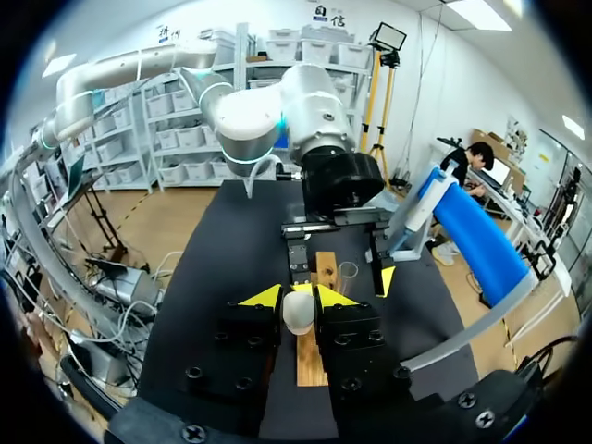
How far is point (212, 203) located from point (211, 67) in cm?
45.3

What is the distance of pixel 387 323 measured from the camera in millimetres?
325

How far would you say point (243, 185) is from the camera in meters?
0.733

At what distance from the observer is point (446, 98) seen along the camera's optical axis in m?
1.750

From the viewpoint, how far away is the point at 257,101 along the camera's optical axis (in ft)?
0.832

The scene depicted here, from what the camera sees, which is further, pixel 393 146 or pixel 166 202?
pixel 393 146

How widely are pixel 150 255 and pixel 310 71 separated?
1.749 m

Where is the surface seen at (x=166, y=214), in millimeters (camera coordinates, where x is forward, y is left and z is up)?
(1731, 1412, 20)

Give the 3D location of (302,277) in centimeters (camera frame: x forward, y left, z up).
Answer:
(19.8, -0.2, -6.5)

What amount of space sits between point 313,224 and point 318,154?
82 mm

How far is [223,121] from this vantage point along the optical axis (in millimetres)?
246

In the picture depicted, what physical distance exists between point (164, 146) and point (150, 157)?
455mm

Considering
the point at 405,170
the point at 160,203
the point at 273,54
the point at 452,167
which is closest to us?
the point at 452,167

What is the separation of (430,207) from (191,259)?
53.5 centimetres

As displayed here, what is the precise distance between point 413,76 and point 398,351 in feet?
8.907

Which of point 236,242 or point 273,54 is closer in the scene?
point 236,242

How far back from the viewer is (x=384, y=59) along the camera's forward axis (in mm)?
1337

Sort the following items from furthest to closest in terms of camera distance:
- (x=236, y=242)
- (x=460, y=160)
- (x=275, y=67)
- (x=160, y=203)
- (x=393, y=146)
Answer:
(x=393, y=146), (x=160, y=203), (x=275, y=67), (x=460, y=160), (x=236, y=242)

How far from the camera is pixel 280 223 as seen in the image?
0.563 meters

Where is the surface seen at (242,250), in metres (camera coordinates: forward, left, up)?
(0.473, 0.144, -0.086)

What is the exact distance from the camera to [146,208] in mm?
1784

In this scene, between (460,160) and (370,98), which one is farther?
(370,98)

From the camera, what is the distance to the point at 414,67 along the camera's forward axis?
5.162 feet
